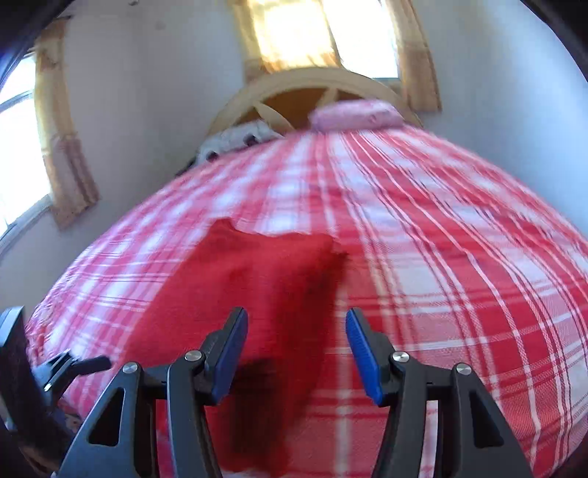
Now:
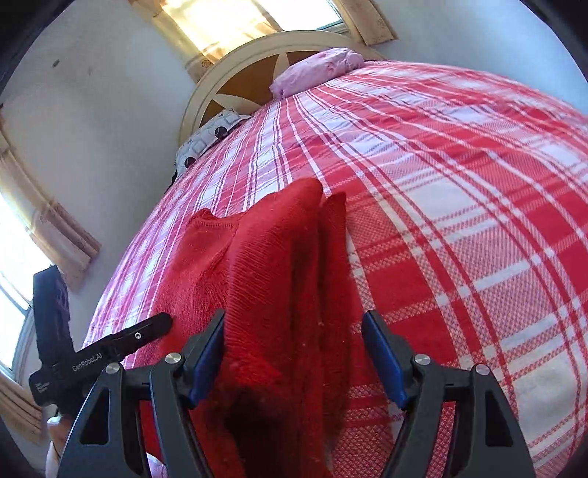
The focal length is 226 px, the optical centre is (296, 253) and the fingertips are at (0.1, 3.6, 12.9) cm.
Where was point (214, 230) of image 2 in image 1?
[234, 242]
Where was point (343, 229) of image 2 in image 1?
[337, 279]
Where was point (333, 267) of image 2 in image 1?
[324, 304]
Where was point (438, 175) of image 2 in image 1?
[422, 262]
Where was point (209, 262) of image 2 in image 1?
[224, 268]
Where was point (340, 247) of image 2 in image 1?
[332, 292]
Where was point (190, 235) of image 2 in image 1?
[211, 237]
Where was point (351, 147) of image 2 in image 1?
[364, 212]
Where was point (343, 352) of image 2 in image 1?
[318, 365]
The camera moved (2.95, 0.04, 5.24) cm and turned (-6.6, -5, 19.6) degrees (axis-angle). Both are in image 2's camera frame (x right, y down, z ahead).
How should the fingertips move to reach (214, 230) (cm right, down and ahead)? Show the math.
Same point in image 1: (234, 242)
Lens distortion: too large to triangulate
Depth by eye ≈ 23.9 cm
Right of the camera ≈ -9.1 cm
Down from the camera ≈ -2.5 cm
From the fingertips = (right, down, depth) − fingertips = (-9.1, -2.5, 23.9) − (0.1, 3.6, 12.9) = (-9.2, -6.1, 11.0) cm
Between the fingers? no
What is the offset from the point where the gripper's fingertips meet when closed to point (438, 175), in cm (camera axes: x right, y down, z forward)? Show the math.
Same point in image 1: (422, 262)
Lens distortion: too large to triangulate
Depth by eye ≈ 16.2 cm
Right of the camera ≈ 12.5 cm
Down from the camera ≈ -6.8 cm
From the fingertips = (right, down, depth) − fingertips = (12.5, -6.8, 16.2) − (0.1, 3.6, 12.9) = (12.4, -10.4, 3.3) cm
Between the fingers? no
